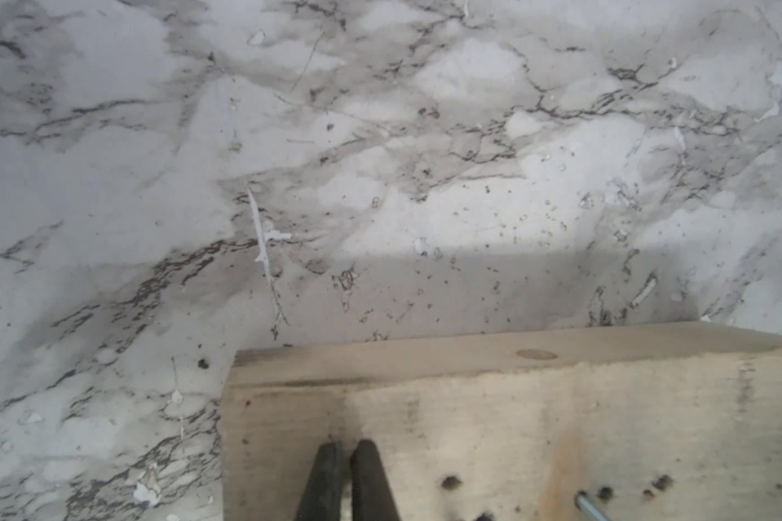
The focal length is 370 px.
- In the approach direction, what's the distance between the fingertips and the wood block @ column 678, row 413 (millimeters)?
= 13
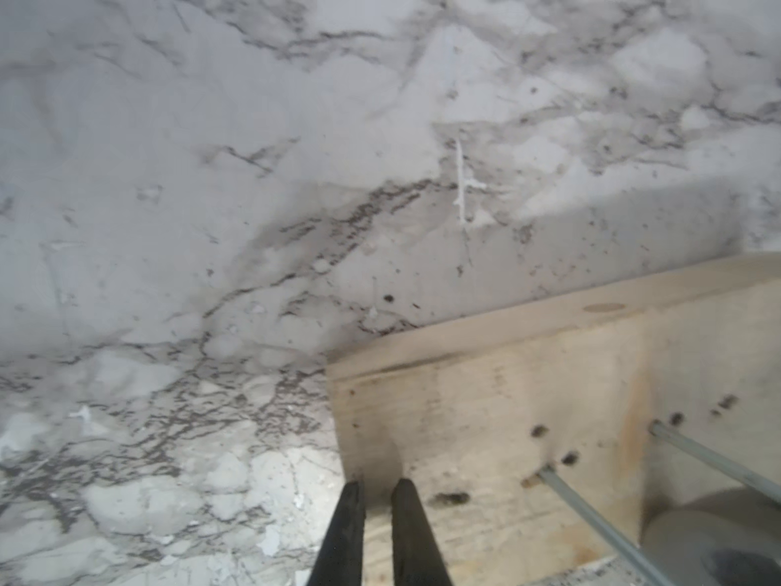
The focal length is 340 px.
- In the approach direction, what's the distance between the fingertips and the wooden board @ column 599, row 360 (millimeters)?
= 21
